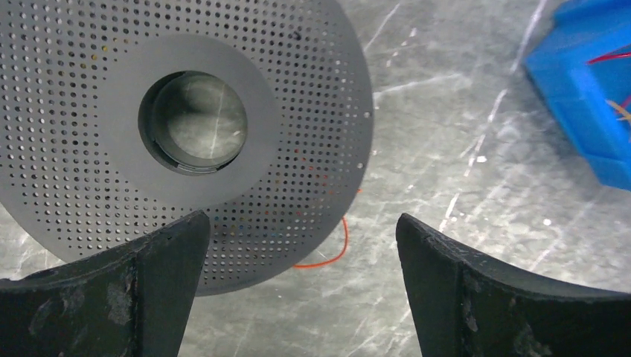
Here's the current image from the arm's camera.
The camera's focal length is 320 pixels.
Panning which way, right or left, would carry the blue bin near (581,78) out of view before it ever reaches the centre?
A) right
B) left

B) left

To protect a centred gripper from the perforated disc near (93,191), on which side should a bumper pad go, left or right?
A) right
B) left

B) left

